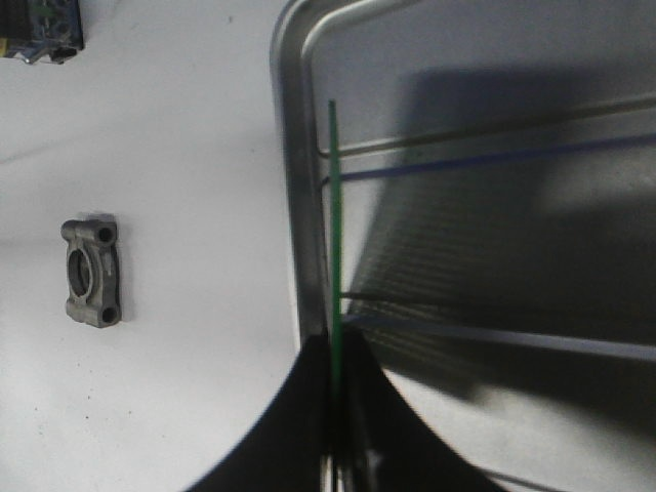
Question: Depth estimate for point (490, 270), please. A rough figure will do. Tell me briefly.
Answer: Close to 0.13 m.

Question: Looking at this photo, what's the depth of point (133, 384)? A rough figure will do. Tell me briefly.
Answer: Roughly 0.26 m from the viewpoint.

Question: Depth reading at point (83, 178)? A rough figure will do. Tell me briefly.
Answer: Looks like 0.27 m.

